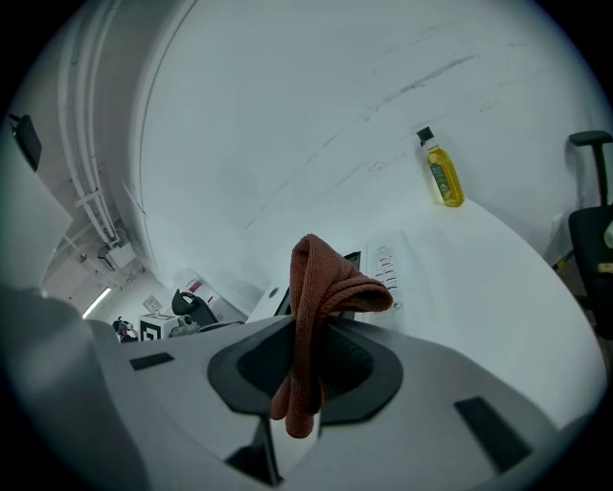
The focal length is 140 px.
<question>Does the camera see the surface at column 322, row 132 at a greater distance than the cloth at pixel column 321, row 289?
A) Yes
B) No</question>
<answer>A)</answer>
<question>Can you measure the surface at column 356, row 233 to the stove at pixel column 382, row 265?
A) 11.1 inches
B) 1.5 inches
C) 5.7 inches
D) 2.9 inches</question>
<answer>A)</answer>
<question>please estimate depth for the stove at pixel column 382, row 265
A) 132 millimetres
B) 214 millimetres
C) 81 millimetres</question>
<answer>B)</answer>
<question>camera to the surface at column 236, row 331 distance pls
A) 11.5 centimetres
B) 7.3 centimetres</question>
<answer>B)</answer>
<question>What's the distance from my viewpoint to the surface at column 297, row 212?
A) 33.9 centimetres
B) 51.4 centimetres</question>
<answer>B)</answer>
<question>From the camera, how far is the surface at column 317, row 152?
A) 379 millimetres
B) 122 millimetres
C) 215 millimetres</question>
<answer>A)</answer>
